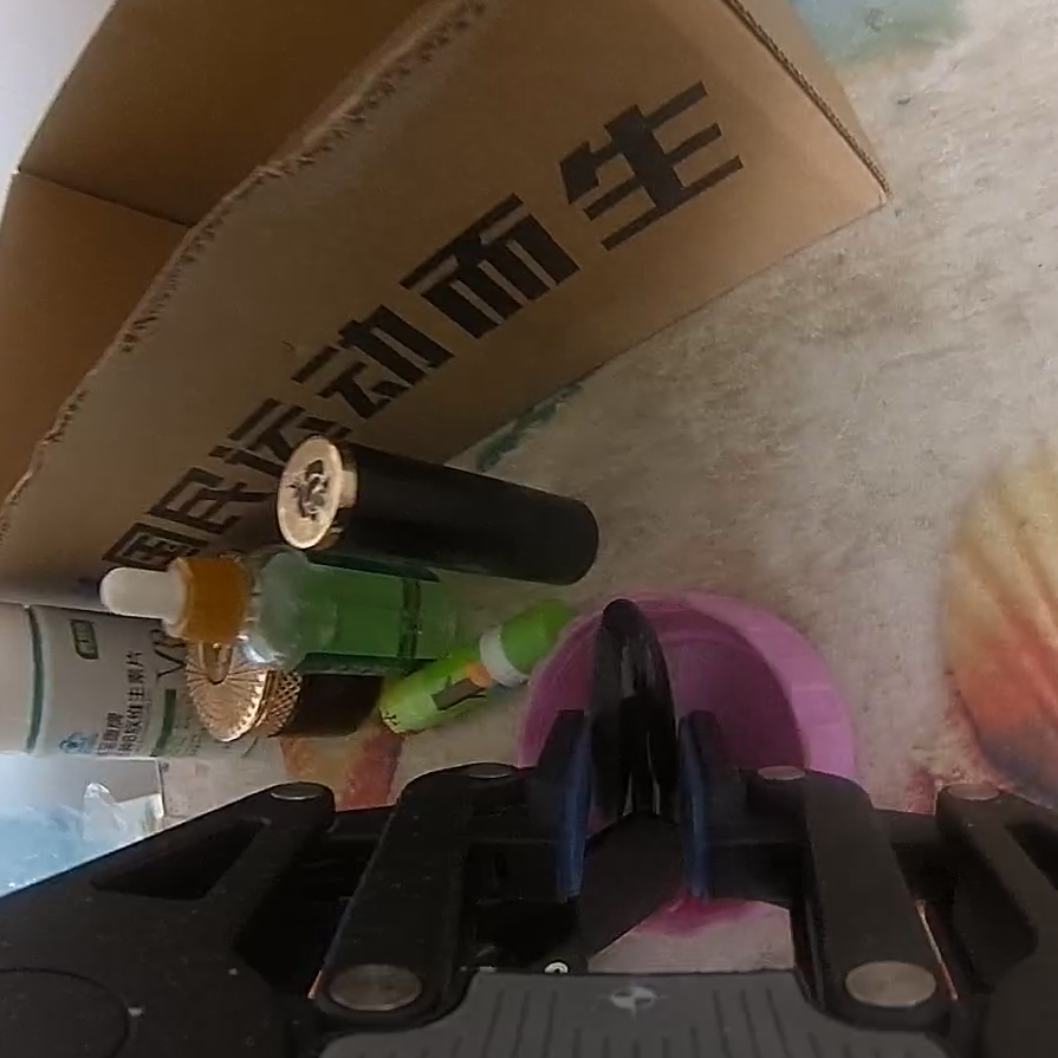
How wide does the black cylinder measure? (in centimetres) 2.1 cm
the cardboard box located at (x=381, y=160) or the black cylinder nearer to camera the cardboard box
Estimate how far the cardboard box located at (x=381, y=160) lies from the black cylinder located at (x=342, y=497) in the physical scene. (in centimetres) 6.3 cm
